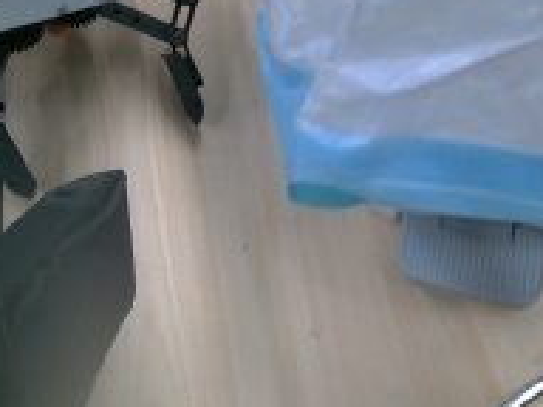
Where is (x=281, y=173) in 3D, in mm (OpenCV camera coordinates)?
(6, -16, 335)

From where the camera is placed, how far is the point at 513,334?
291 mm

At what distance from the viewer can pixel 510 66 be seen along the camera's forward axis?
0.424ft

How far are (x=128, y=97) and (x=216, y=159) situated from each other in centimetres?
6.9

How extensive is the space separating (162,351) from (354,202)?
0.559 ft

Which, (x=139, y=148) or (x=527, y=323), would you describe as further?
(x=139, y=148)

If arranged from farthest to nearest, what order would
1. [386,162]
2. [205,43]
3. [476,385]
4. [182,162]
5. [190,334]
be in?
[205,43] > [182,162] > [190,334] > [476,385] > [386,162]

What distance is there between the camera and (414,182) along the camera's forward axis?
15.8cm

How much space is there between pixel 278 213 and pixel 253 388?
8.9 centimetres

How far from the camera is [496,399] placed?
0.280 meters

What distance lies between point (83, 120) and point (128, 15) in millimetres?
76

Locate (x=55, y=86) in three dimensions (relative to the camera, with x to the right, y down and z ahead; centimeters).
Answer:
(-12.8, -7.0, 36.9)

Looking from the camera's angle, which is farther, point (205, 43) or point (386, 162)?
point (205, 43)

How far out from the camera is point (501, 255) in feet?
0.905

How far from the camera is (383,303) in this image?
302 mm

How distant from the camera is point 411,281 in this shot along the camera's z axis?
0.305m

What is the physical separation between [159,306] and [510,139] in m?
0.212

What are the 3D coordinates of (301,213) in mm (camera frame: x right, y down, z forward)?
(16, 5, 324)

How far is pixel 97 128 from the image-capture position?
35.5cm

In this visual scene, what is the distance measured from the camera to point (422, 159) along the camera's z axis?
154 mm

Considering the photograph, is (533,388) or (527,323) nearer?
(533,388)

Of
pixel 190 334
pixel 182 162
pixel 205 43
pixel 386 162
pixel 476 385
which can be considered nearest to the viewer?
pixel 386 162

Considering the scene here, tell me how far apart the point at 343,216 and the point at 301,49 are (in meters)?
0.147
